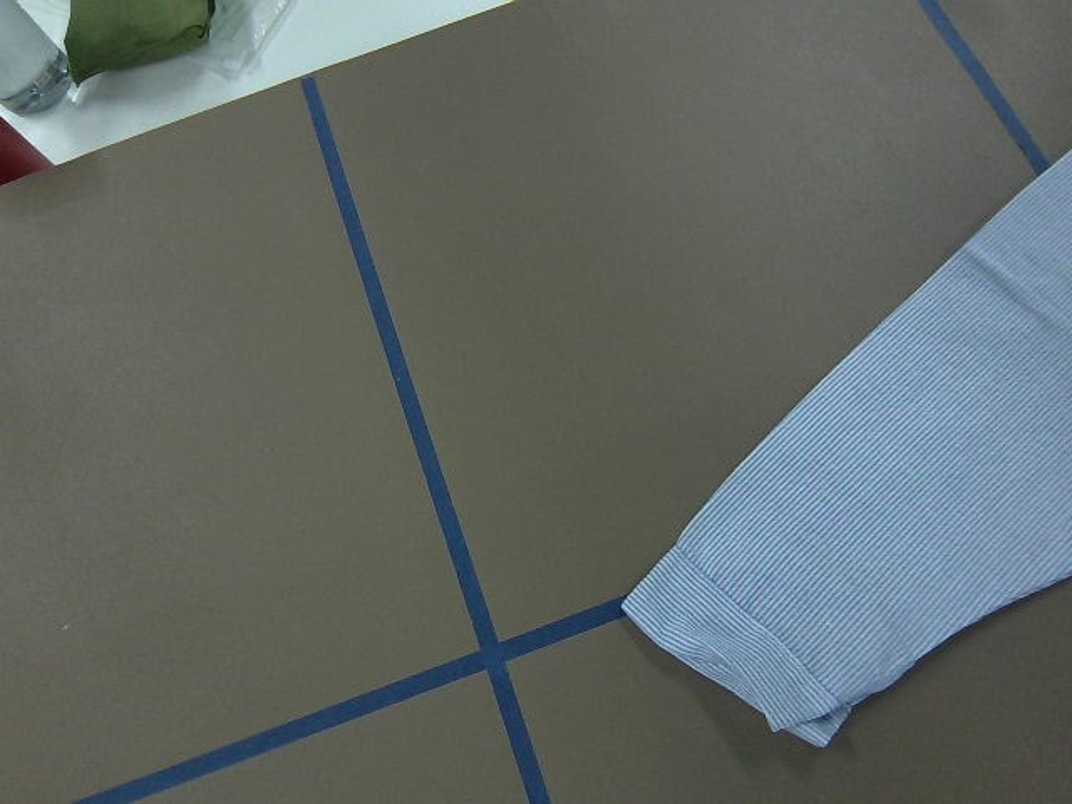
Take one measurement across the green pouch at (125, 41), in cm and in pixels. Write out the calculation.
Physical size ≈ 11.1 cm
Opposite edges: (66, 41), (205, 41)
Size in pixels = 205 − 66 = 139 px
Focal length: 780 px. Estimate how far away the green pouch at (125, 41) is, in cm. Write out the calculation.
Distance = focal length × physical size ÷ size in pixels = 780 × 11.1 ÷ 139 = 62.3 cm
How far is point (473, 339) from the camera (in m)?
0.46
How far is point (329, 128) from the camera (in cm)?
51.1
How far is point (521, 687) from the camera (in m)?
0.40
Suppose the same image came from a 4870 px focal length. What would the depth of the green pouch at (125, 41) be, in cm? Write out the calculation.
Distance = focal length × physical size ÷ size in pixels = 4870 × 11.1 ÷ 139 = 388.9 cm
